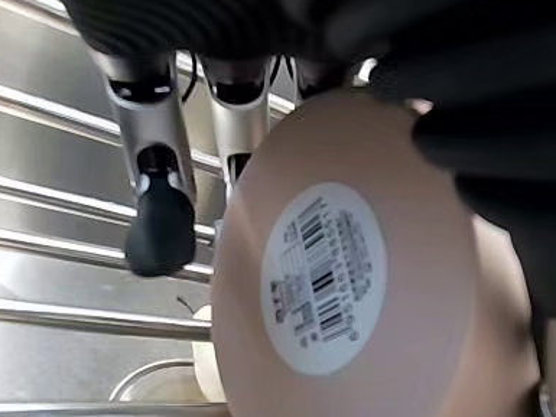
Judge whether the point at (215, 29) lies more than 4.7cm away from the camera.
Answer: yes
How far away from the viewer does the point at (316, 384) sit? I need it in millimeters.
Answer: 82mm
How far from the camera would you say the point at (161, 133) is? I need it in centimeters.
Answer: 11.9cm
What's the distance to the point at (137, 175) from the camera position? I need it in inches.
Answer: 5.1in
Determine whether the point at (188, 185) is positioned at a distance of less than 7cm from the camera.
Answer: no
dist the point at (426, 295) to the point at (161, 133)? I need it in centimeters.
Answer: 8.1cm
